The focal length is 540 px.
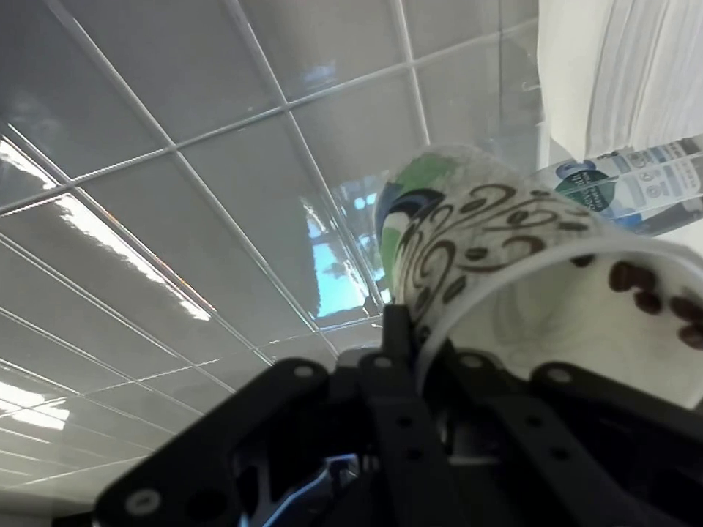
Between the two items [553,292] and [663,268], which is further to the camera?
[553,292]

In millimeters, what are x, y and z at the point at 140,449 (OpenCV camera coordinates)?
(-439, 389, 1089)

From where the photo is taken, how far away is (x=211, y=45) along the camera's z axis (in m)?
0.38

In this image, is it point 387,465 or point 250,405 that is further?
point 250,405

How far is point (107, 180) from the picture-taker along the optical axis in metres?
0.46

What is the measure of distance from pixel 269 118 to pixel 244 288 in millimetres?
255

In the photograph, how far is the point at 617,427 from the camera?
112 mm

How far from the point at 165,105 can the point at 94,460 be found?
976 mm

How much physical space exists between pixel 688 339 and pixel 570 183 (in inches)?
13.06

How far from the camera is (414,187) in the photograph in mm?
202

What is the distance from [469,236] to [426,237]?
0.061ft

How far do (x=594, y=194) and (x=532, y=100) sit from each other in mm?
95

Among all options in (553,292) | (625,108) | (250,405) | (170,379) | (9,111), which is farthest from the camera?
(170,379)

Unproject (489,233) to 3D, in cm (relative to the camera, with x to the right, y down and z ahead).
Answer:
(3.8, -0.8, 15.4)

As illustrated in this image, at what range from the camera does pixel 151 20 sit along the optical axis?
355mm

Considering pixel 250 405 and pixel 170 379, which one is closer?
pixel 250 405

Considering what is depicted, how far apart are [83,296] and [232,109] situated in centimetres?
31.8

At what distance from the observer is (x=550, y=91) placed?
0.37 metres

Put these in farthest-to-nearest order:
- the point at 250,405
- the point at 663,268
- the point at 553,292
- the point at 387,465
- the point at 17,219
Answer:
the point at 17,219 > the point at 553,292 > the point at 663,268 > the point at 250,405 > the point at 387,465

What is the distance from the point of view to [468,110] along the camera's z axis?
473mm

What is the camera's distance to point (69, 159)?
1.433 ft

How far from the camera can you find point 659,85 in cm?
31.8

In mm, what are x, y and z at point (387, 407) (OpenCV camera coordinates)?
(7, 27, 102)
